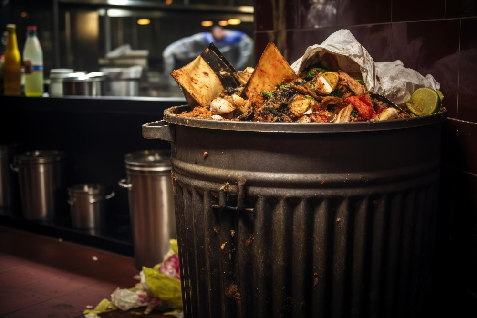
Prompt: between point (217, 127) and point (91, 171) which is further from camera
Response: Point (91, 171).

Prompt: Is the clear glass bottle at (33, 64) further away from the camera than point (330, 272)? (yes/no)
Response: Yes.

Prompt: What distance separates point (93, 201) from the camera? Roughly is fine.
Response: 8 feet.

